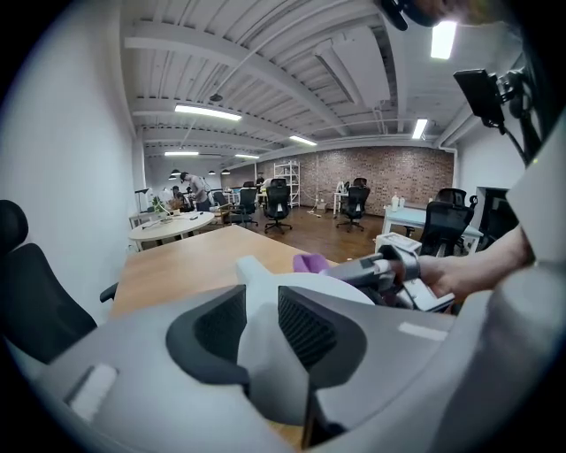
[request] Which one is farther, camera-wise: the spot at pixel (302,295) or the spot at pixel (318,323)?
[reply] spot at pixel (302,295)
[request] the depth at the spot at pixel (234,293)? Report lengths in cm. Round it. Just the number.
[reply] 9
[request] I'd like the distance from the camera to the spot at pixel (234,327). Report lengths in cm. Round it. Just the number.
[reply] 8
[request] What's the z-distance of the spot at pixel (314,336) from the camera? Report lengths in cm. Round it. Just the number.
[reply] 7
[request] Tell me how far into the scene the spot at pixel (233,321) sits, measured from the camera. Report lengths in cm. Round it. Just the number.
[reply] 8
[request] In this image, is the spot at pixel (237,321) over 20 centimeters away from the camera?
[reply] No.
